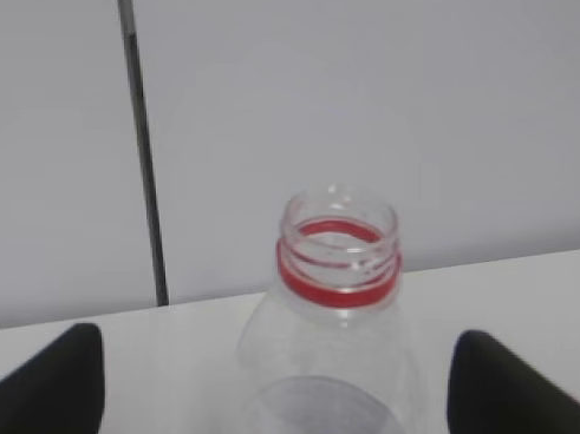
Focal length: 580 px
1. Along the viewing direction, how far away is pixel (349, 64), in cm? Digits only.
37
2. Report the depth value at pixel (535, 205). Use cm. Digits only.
49
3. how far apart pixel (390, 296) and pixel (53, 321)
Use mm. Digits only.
253
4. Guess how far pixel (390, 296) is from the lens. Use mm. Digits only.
443
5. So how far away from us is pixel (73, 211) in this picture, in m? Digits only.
0.38
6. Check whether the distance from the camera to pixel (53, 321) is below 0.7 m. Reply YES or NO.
YES.
